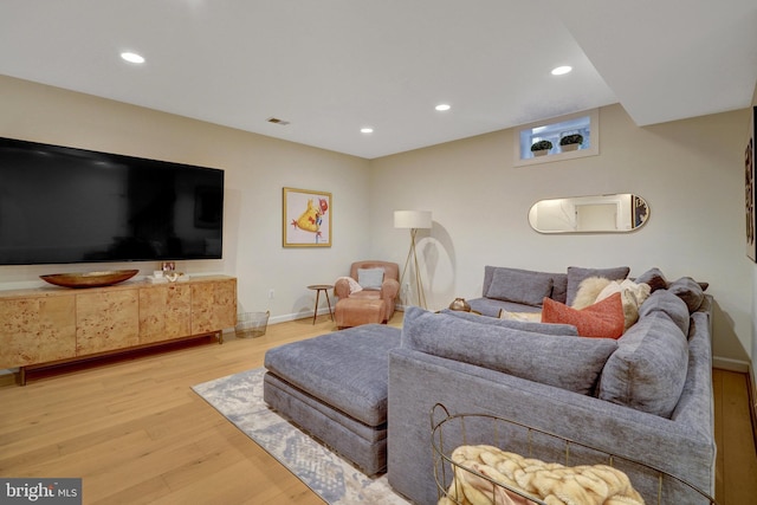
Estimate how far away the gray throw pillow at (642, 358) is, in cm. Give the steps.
Opposite edges: (663, 312), (633, 409)
Physical size ≈ 29.3 cm
Size in the image = √((663 - 633)² + (409 - 312)²) = 102 px
Focal length ≈ 350 px
Depth = focal length × physical size / size in the image = 350 × 29.3 / 102 = 100.5 cm
